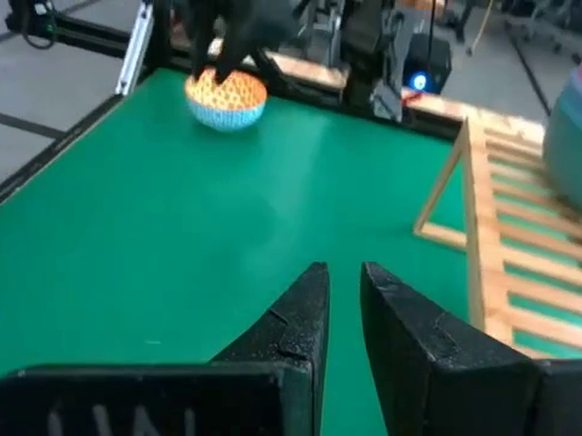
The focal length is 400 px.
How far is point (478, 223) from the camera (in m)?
0.294
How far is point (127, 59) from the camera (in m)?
0.647
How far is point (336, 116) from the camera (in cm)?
71.4
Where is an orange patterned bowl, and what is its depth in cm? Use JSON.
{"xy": [227, 104], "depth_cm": 57.5}
